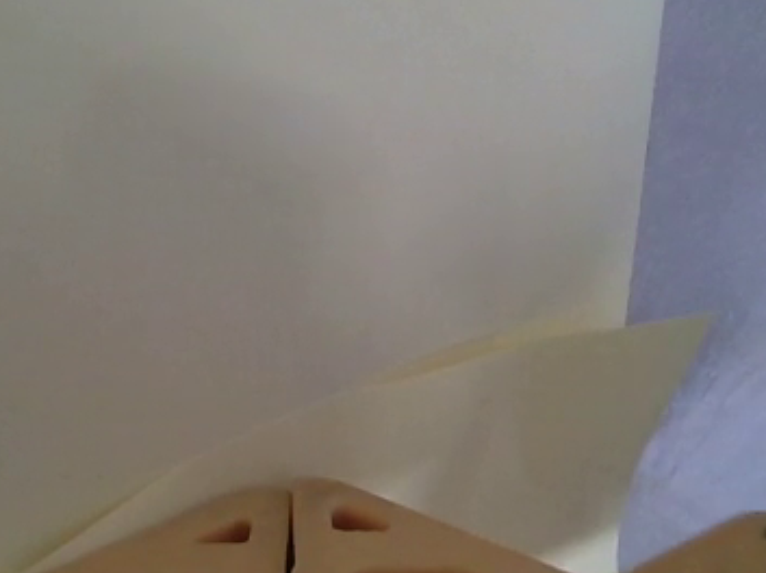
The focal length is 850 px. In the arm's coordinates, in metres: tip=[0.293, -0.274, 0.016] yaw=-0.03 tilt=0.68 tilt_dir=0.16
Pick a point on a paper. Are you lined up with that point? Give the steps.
Paper: pixel (202, 40)
Going straight down, the gripper lands at: (282, 515)
Offset right in the picture ~ -0.010 m
Offset up in the picture ~ 0.054 m
Picture right, in the arm's axes = (cos(yaw), sin(yaw)) = (cos(-0.03), sin(-0.03)) = (1.000, -0.030)
Picture up, in the arm's axes = (-sin(yaw), cos(yaw)) = (0.030, 1.000)
Move = offset right * picture right + offset up * picture up = -0.010 * (1.000, -0.030) + 0.054 * (0.030, 1.000) = (-0.008, 0.054) m
Target = tip + move = (0.293, -0.274) + (-0.008, 0.054) = (0.285, -0.220) m
Distance to move = sqrt((-0.008)**2 + 0.054**2) = 0.055 m
Lined up (within 0.02 m)? 0.055 >= 0.02, so no
